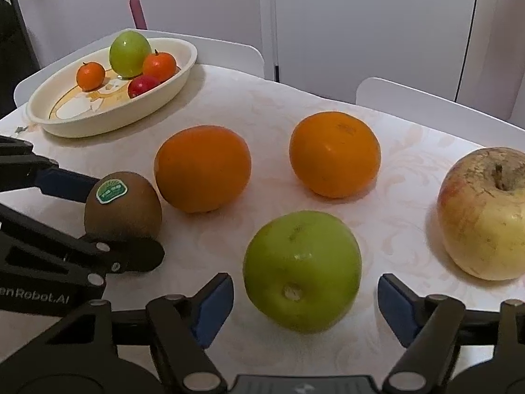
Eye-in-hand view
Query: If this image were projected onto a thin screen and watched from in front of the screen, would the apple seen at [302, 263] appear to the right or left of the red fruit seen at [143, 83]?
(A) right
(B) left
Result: A
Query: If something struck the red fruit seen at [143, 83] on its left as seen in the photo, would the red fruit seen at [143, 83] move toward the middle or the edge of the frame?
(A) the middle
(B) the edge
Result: A
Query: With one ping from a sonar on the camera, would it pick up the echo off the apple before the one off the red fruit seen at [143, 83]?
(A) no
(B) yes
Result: B
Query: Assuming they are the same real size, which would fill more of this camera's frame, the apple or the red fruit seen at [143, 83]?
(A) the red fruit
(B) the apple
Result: B
